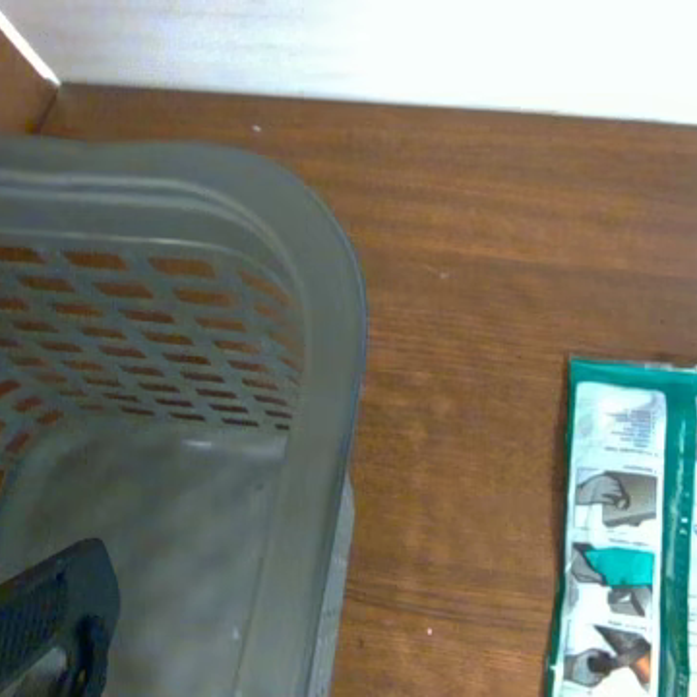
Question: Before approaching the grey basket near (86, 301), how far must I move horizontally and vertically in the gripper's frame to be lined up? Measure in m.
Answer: Shift 0.150 m left and 0.029 m down.

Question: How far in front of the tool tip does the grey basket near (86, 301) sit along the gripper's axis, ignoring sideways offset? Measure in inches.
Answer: Roughly 7.2 in ahead of the tips.

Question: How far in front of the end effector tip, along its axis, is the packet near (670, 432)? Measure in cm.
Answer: The packet near (670, 432) is 28.5 cm ahead.

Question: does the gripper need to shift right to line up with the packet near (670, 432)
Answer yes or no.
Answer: yes

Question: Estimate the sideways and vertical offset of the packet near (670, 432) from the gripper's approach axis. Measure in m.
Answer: It's 0.162 m right and 0.164 m down in the gripper's frame.

